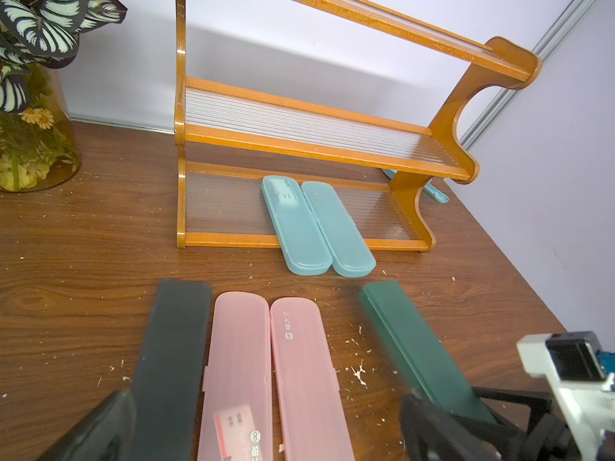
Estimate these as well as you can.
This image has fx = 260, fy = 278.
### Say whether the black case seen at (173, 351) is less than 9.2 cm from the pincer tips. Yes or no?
no

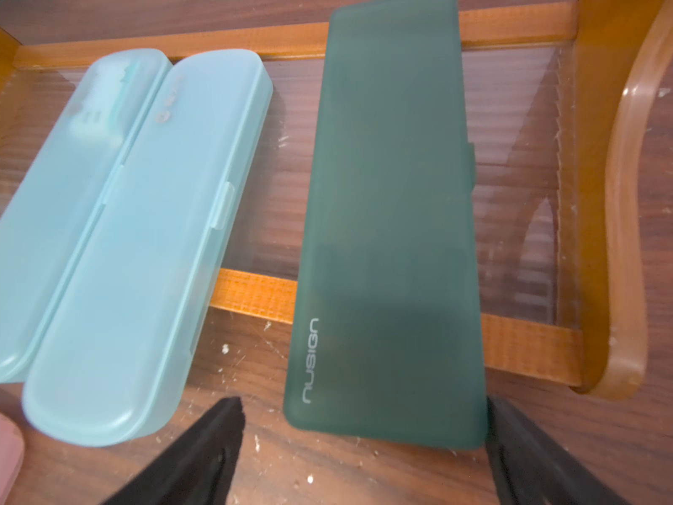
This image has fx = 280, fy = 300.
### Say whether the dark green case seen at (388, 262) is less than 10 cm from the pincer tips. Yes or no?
yes

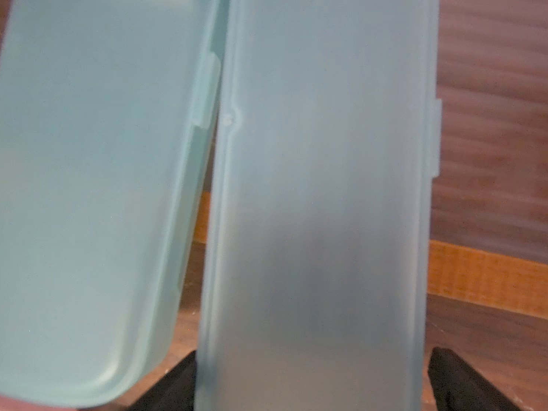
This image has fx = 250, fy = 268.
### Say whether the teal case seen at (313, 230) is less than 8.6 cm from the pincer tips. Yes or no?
yes

